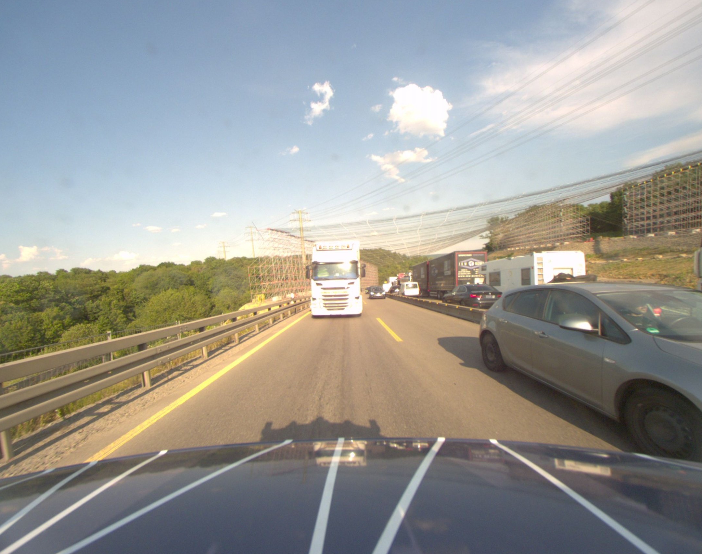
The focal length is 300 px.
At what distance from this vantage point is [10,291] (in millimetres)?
72725

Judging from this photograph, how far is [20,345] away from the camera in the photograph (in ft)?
217

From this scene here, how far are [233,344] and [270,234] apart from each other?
59254 mm

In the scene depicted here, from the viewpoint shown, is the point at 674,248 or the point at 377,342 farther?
the point at 674,248

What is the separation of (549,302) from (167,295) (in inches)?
2540

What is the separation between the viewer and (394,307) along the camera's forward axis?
20884 mm

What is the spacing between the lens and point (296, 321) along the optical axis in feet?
46.9

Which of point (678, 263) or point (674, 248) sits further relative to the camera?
point (674, 248)

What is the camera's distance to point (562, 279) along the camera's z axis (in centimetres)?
1297

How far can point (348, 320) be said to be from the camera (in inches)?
562

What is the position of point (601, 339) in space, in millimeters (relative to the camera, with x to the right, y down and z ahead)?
(2826, 709, 3410)

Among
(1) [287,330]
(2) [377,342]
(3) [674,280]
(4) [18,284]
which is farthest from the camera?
(4) [18,284]

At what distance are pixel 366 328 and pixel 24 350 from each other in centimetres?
9766

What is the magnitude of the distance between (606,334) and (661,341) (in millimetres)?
449

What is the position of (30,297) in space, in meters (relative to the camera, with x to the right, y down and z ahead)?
(-85.07, 5.48, 75.37)

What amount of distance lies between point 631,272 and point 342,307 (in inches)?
3498

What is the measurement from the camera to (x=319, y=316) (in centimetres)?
1376

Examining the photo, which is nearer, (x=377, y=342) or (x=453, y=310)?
(x=377, y=342)

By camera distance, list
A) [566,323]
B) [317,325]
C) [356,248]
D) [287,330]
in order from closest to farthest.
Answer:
[566,323] → [287,330] → [317,325] → [356,248]

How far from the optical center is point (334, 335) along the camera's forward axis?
9.82m

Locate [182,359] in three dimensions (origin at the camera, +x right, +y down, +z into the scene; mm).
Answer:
(-3057, 1479, 5181)

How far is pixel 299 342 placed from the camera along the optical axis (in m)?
8.84

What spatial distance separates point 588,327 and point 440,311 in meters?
10.7
